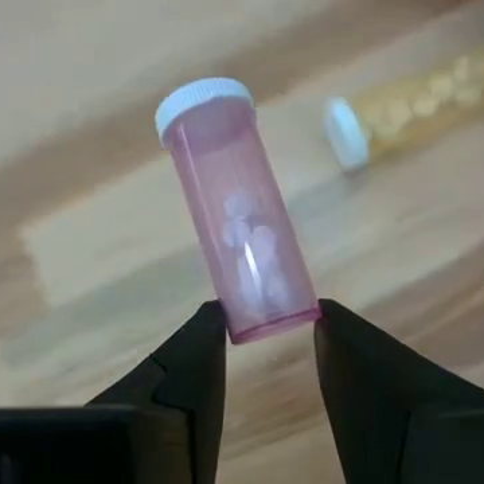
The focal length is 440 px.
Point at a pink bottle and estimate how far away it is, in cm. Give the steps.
Pixel: (206, 114)
Edge pixels: (193, 82), (276, 331)
Size in the image = √((276 - 193)² + (331 - 82)²) = 262 px
True size ≈ 6.2 cm
Distance = focal length · true size / size in the image = 440 · 6.2 / 262 = 10.4 cm
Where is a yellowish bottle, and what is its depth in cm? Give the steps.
Pixel: (389, 118)
Edge pixels: (407, 78), (429, 140)
Size in the image = √((429 - 407)² + (140 - 78)²) = 66 px
True size ≈ 2.8 cm
Distance = focal length · true size / size in the image = 440 · 2.8 / 66 = 18.7 cm
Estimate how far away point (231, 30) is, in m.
0.199
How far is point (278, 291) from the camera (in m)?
0.096
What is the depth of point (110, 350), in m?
0.190
